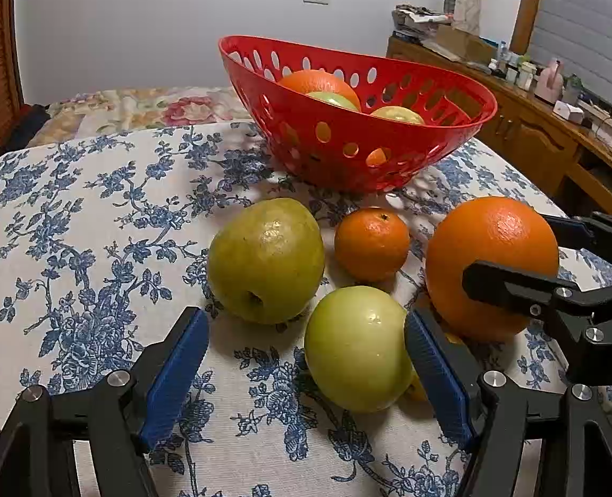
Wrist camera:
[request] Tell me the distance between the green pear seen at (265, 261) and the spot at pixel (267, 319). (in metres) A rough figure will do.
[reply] 0.03 metres
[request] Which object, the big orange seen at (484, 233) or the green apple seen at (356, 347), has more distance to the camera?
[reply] the big orange
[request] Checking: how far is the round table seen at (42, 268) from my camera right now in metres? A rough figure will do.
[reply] 0.16 metres
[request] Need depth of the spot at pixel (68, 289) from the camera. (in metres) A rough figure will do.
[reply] 0.16 metres
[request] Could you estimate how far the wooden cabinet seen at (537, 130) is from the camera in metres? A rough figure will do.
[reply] 1.06 metres
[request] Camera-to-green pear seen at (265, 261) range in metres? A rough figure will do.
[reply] 0.13 metres
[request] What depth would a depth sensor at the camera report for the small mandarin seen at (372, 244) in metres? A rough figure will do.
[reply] 0.18 metres
